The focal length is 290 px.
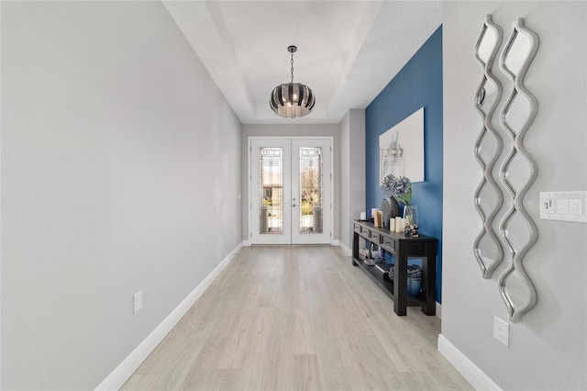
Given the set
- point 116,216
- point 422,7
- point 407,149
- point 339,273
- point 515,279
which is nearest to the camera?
point 515,279

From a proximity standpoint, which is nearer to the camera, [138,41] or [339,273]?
[138,41]

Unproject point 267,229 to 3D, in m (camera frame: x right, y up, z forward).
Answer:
(-0.55, -0.70, 6.07)

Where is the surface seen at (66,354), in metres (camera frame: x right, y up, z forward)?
(-0.99, -0.70, 1.27)

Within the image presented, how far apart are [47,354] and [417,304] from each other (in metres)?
2.58

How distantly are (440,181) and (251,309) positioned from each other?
2100mm

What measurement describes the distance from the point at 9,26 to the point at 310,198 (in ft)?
17.1

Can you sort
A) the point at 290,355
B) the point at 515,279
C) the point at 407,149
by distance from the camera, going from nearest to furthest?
the point at 515,279 → the point at 290,355 → the point at 407,149

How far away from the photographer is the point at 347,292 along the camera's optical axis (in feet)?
10.5

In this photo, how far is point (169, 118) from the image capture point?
2365mm

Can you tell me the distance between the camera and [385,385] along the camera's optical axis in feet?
5.41

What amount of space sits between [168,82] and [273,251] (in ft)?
12.2

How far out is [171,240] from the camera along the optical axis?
242cm

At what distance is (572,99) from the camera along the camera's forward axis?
1.11 m

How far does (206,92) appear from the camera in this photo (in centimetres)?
343

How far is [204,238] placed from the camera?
11.0 ft

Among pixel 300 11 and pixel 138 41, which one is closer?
pixel 138 41

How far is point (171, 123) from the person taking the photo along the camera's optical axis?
7.93ft

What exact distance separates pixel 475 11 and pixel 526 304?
155 cm

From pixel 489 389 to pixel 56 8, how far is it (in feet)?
9.00

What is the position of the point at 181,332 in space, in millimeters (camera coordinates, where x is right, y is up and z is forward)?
(-877, -1070, 2266)

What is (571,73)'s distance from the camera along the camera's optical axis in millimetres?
1111

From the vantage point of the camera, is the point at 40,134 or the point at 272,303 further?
the point at 272,303
